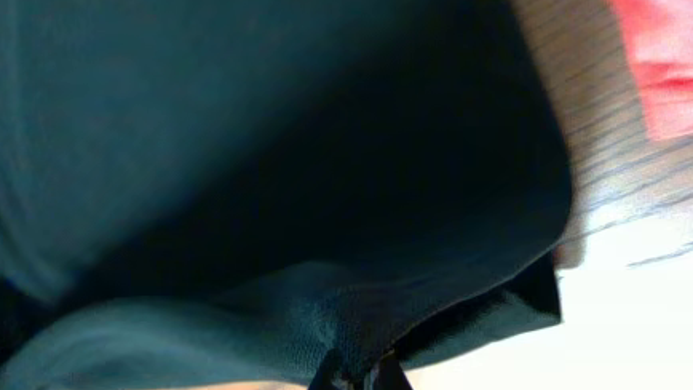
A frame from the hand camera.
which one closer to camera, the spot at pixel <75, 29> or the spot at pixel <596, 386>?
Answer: the spot at pixel <596, 386>
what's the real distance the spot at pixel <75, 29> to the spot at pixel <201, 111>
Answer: 79mm
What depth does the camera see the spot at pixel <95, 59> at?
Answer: 264mm
